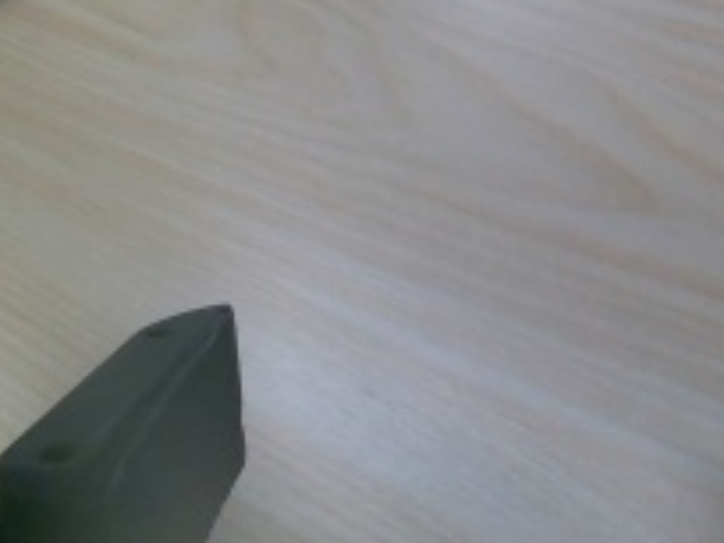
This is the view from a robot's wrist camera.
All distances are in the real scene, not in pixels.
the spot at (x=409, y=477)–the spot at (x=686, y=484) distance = 4.4cm
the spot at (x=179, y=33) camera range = 20.2cm
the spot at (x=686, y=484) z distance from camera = 11.4cm
